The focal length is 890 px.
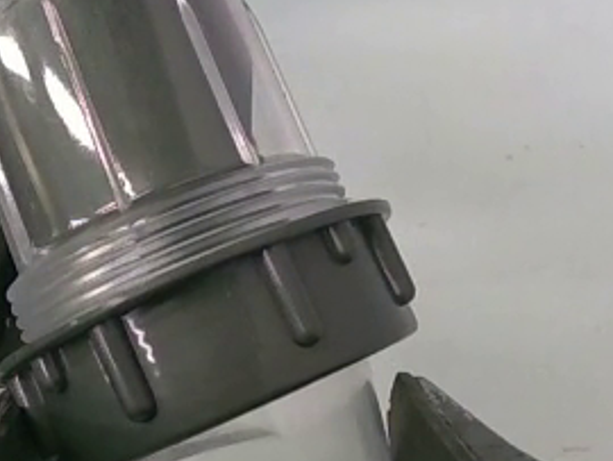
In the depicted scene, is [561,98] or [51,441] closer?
[51,441]

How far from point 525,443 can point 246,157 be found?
25.6 cm

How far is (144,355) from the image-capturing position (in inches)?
4.81

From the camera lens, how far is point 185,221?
126 millimetres

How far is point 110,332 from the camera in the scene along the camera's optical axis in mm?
122

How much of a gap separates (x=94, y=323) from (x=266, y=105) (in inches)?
1.86

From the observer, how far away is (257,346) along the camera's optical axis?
123 millimetres

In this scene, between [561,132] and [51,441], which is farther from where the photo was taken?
[561,132]

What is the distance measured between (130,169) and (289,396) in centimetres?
4.1

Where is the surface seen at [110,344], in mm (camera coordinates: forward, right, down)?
(122, -28, 16)

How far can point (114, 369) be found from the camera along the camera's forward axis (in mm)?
121

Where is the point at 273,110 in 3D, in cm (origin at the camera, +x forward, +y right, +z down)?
(14.7, -0.6, -2.0)

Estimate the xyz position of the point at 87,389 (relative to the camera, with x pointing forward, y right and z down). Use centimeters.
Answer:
(12.3, -3.1, 2.2)

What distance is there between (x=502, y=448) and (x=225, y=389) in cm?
3.7

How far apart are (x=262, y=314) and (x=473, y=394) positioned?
0.261 meters

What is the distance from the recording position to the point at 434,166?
44.4 centimetres

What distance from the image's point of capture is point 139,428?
12.1 cm

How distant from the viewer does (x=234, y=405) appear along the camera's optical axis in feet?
0.398

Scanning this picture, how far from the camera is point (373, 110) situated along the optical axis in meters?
0.476

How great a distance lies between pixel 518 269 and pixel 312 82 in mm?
164
